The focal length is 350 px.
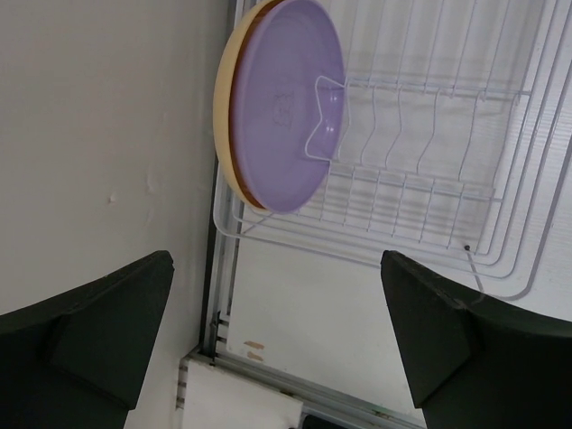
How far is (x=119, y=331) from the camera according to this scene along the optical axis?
10.6 cm

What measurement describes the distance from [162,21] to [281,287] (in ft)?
1.173

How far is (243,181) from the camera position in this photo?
0.296 m

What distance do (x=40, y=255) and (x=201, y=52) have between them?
12.51 inches

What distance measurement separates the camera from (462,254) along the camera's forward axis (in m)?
0.410

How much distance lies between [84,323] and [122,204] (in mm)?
324

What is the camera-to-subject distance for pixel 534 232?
0.383m

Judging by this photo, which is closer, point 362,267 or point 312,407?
point 362,267

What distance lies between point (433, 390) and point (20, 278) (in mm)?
323

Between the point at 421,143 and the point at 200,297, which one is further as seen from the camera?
the point at 200,297

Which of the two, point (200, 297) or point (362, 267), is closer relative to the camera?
point (362, 267)

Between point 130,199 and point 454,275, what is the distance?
386mm

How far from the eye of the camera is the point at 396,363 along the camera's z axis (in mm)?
452

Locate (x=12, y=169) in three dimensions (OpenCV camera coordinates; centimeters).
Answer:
(-20.8, -3.4, 26.7)

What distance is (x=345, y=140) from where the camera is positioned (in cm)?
44.0

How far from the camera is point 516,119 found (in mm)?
376

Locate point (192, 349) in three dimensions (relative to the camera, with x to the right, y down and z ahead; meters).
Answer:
(-0.159, 0.230, 0.598)

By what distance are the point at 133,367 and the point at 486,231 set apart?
1.313ft

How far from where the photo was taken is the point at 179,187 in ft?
1.562

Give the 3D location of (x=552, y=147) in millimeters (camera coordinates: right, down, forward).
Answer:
(282, -71, 369)

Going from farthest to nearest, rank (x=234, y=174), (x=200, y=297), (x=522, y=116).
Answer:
(x=200, y=297) > (x=522, y=116) > (x=234, y=174)

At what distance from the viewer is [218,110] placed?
0.268m

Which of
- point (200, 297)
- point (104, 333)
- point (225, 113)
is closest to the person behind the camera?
point (104, 333)
